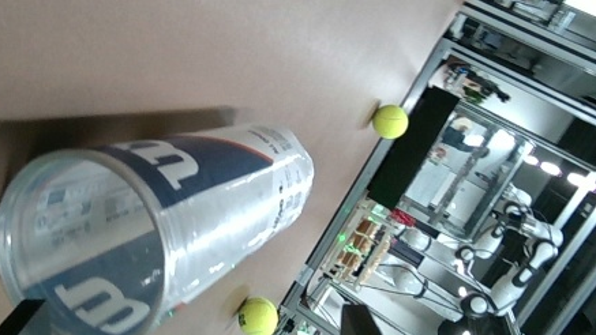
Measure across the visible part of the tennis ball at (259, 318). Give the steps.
Physical size ≈ 6.5 cm
Edge pixels: (239, 318), (277, 318)
Apparent size = 277 − 239 = 38 px
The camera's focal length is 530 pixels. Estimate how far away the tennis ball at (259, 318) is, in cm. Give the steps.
Distance from the camera = focal length × physical size ÷ apparent size = 530 × 6.5 ÷ 38 = 90.7 cm
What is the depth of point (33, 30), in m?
0.17
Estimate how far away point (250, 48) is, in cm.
32.9
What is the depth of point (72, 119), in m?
0.21
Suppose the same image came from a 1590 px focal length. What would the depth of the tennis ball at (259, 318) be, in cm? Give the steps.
Distance from the camera = focal length × physical size ÷ apparent size = 1590 × 6.5 ÷ 38 = 272.0 cm
